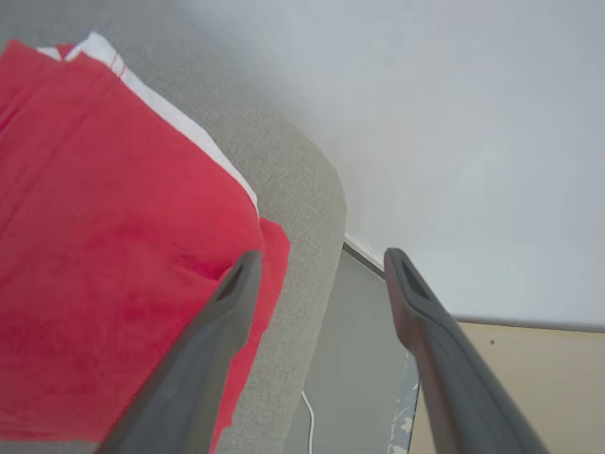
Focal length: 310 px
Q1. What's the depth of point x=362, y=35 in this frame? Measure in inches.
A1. 13.3 in

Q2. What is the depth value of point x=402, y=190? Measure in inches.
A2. 19.5 in

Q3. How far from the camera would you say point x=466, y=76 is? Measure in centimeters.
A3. 33.0 cm

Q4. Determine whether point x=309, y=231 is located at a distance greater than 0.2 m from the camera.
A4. yes

